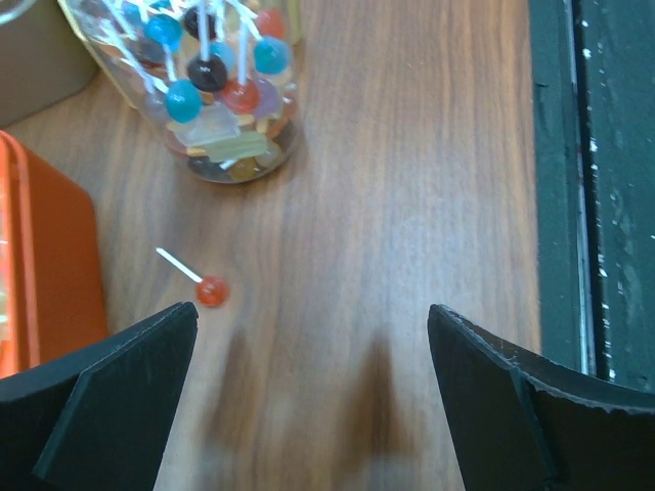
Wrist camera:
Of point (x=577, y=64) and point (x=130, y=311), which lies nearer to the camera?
Point (x=130, y=311).

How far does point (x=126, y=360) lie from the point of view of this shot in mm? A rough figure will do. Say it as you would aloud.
Ninety-six millimetres.

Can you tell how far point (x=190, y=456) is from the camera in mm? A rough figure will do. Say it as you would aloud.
One hundred seventy-nine millimetres.

